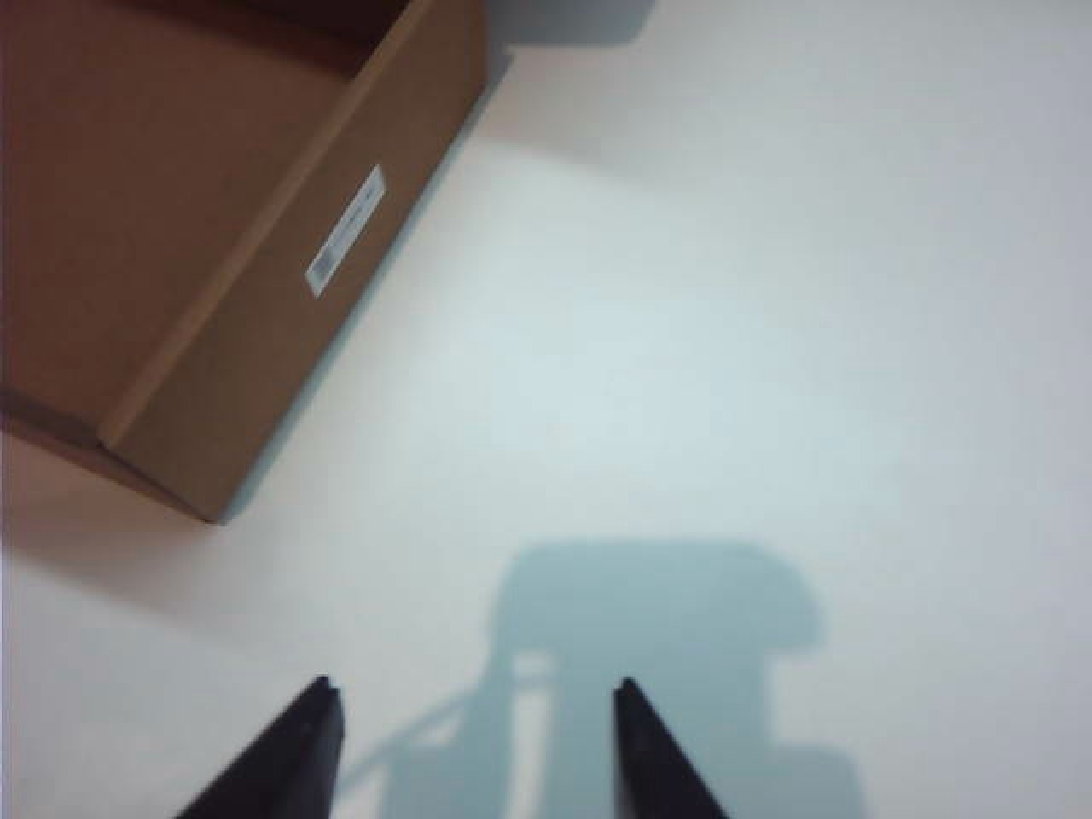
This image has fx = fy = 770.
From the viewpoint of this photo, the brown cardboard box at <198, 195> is 27 centimetres away.
